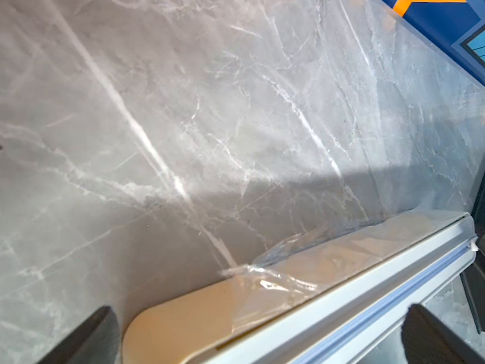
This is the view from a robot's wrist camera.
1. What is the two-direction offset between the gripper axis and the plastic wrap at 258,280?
Left by 0.3 cm; down by 6.8 cm
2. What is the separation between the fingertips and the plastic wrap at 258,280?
About 10.2 cm
